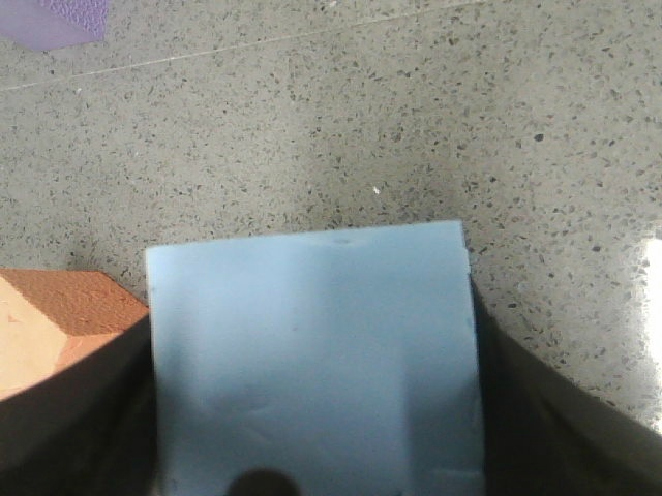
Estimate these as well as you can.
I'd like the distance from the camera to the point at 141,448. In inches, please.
Roughly 3.4 inches.
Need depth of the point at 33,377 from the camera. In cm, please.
Close to 20.7 centimeters.
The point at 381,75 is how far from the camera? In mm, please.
It's roughly 230 millimeters from the lens.
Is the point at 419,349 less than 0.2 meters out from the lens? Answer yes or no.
Yes.
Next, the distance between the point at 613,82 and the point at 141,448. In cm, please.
About 19.6 centimeters apart.
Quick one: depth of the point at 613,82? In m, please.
Roughly 0.191 meters from the viewpoint.
